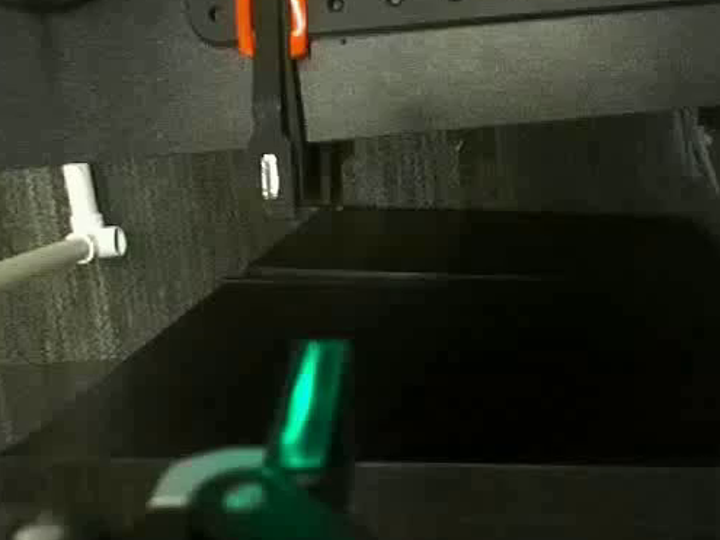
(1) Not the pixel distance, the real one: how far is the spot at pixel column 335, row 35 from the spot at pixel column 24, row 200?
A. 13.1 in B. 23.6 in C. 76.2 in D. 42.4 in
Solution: D
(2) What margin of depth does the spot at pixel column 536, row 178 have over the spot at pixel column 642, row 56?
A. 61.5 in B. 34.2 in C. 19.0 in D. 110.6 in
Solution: B
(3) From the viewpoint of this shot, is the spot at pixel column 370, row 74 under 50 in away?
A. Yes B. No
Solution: A
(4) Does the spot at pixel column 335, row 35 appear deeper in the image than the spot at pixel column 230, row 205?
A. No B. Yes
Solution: A
